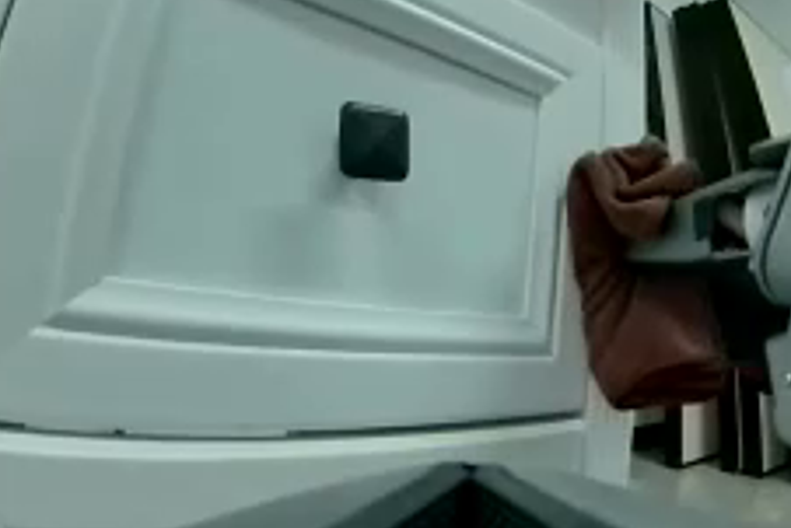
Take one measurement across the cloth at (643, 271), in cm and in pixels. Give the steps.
Actual size ≈ 13.4 cm
Edge pixels: (625, 147), (663, 403)
Apparent size = sqrt((663 - 625)^2 + (403 - 147)^2) = 259 px
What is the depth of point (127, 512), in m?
0.15
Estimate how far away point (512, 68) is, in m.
0.28
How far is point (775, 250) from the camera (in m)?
0.17
